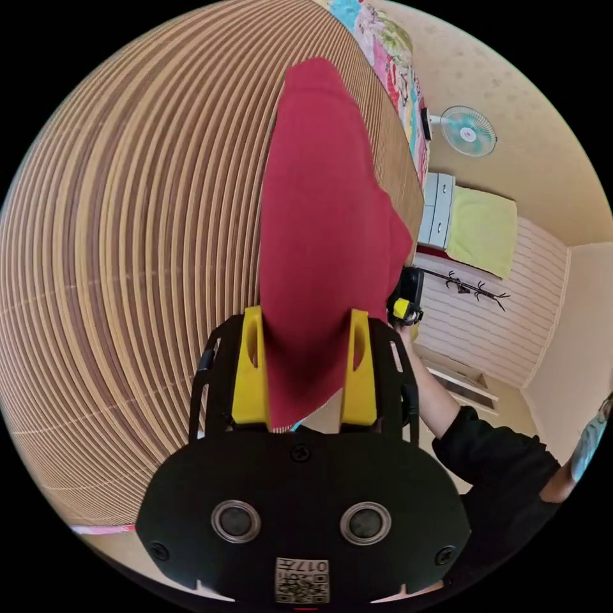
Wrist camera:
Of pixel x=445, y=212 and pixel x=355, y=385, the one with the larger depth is pixel x=445, y=212.
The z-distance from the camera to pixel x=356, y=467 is four centimetres.
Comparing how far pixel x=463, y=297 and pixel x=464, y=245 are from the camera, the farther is pixel x=463, y=297.
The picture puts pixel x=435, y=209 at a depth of one hundred thirty-five centimetres.
